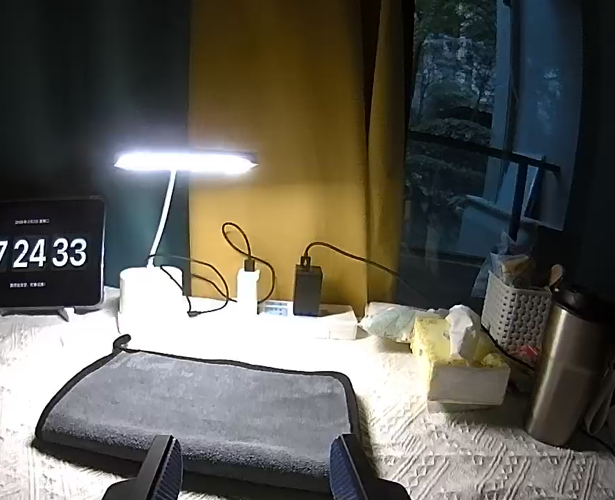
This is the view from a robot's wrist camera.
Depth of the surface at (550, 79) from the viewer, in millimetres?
2052 millimetres
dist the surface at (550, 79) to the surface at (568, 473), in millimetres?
2407 millimetres
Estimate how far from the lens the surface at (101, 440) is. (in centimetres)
31.1 centimetres
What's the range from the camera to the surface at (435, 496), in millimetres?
315 millimetres
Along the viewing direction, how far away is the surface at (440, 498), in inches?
12.3 inches
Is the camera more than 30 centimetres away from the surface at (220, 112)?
yes
